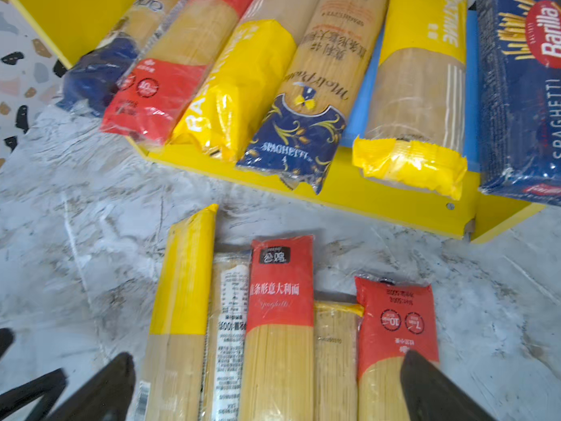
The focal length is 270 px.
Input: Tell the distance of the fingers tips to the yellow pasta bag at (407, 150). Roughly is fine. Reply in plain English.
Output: 179 millimeters.
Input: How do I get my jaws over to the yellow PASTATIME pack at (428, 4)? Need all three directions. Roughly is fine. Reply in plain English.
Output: 167 millimeters to the right, 140 millimeters up and 270 millimeters forward in the gripper frame.
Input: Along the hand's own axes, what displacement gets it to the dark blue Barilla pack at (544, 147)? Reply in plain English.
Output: The TCP reaches the dark blue Barilla pack at (544, 147) after a tool-frame translation of 194 millimeters to the right, 41 millimeters up and 123 millimeters forward.
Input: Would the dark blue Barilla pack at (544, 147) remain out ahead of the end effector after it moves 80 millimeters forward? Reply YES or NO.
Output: YES
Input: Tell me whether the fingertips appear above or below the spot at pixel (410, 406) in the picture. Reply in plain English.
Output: In the picture, the fingertips are above the spot at pixel (410, 406).
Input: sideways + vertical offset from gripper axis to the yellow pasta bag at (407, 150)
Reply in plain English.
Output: The in-plane displacement from the gripper axis to the yellow pasta bag at (407, 150) amounts to 107 millimeters to the right and 34 millimeters up.
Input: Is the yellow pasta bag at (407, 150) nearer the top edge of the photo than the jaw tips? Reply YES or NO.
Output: YES.
